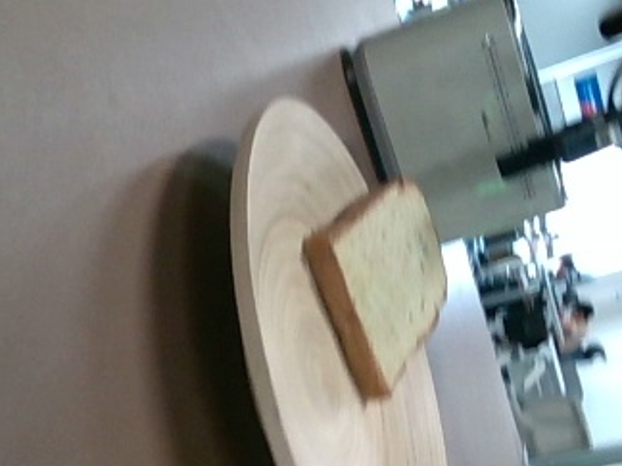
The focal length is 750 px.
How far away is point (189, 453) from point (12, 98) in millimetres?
145

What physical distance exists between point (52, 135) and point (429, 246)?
38.8 centimetres

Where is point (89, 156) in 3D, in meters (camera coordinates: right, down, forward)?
(-0.084, -0.028, 0.282)

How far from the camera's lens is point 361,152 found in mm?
780

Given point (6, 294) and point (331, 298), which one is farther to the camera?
point (331, 298)

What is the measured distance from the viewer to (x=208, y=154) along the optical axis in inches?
15.47

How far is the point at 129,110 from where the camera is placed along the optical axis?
1.061 feet

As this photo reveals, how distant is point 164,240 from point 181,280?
1.9cm

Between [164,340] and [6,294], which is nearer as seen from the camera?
[6,294]

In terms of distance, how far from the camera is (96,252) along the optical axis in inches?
10.51

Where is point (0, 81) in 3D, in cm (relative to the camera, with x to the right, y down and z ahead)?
(-10.1, -4.9, 24.5)

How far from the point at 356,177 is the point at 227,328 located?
0.716 ft

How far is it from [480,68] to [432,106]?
0.06 meters

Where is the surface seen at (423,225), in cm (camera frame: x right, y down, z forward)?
(8.8, -0.5, 59.8)

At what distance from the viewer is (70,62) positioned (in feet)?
0.95

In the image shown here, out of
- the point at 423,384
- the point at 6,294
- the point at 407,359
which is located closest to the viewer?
the point at 6,294

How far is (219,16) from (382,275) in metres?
0.19

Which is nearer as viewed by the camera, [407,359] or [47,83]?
[47,83]

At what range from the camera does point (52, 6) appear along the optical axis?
0.29 meters

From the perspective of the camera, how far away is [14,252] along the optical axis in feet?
0.74

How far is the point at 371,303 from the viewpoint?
0.46 m

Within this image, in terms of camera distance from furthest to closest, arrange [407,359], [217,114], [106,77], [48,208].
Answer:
1. [407,359]
2. [217,114]
3. [106,77]
4. [48,208]

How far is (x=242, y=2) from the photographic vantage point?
528mm
